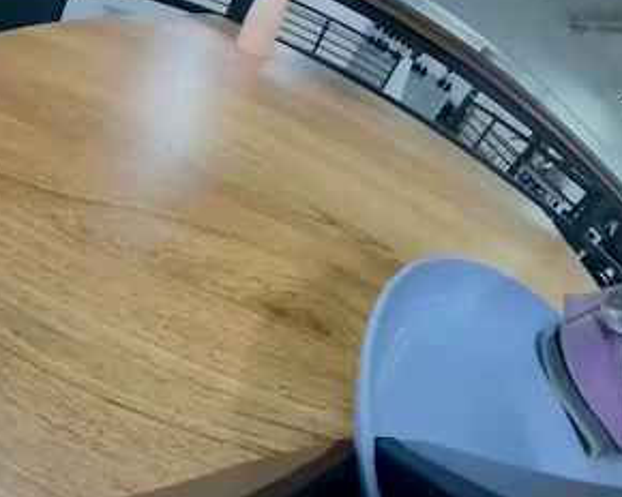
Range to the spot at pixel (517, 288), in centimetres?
roughly 19.4 centimetres
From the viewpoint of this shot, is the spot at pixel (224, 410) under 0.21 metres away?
yes
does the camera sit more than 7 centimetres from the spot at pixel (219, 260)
yes
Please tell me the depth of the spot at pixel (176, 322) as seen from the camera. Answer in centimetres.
roughly 12.3 centimetres
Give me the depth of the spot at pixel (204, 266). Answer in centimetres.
roughly 14.8 centimetres
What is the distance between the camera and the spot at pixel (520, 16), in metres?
roughly 3.876 metres
